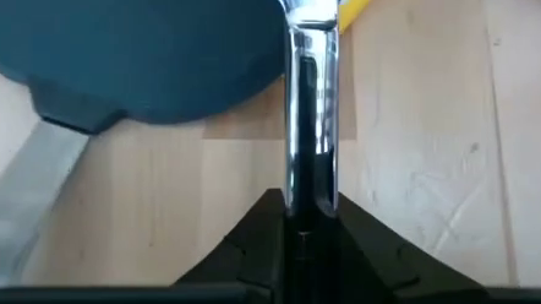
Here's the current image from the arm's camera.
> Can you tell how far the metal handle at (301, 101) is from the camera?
0.087 m
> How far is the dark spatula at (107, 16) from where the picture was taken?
0.113 m
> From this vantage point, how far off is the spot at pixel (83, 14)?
0.114 m
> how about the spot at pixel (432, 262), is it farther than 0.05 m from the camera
yep
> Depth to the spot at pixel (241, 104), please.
0.122 m
